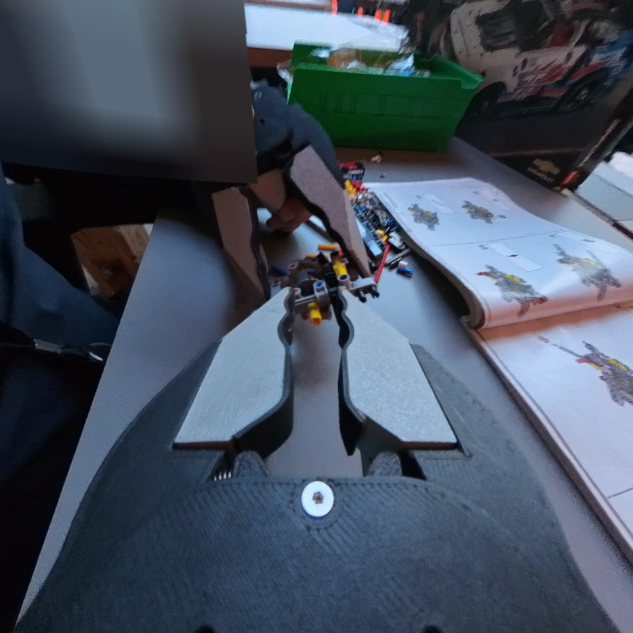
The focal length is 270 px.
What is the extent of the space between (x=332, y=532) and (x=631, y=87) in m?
0.555

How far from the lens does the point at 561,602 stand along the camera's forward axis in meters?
0.040

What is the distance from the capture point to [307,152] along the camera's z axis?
18.5 centimetres

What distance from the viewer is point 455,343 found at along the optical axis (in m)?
0.222

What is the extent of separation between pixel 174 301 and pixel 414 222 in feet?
0.883

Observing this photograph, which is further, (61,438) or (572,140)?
(572,140)

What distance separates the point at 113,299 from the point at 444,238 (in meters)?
0.452

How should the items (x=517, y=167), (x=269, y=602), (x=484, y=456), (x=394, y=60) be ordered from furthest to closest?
(x=394, y=60), (x=517, y=167), (x=484, y=456), (x=269, y=602)

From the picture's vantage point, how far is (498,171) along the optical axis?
44.5 centimetres

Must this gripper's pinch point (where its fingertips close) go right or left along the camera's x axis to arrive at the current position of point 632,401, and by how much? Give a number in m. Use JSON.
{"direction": "right", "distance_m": 0.231}

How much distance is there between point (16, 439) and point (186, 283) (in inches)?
5.80

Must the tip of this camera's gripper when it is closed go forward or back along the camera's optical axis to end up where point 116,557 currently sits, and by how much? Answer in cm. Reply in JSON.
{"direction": "back", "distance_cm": 11.0}

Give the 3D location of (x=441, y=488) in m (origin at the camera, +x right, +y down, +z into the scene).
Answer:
(0.026, 0.036, 0.055)

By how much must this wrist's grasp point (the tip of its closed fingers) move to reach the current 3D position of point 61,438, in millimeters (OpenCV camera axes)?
(-173, 97, 28)

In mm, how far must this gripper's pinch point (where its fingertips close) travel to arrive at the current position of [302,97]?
396

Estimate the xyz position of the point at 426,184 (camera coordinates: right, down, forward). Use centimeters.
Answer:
(16.3, -19.6, 39.5)

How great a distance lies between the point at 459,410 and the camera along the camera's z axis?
72 mm

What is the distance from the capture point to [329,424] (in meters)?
0.175

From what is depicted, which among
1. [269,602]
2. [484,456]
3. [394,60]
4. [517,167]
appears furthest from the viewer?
[394,60]

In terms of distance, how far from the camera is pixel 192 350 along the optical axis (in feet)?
0.660

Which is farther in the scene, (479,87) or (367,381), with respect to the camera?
(479,87)

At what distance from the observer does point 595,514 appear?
0.504ft

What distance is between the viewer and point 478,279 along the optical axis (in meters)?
0.231

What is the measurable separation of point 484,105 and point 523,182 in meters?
0.170

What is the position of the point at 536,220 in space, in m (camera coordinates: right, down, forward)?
(0.280, -0.123, 0.338)

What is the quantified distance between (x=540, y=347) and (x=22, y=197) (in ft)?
1.870

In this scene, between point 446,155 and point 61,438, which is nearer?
point 61,438
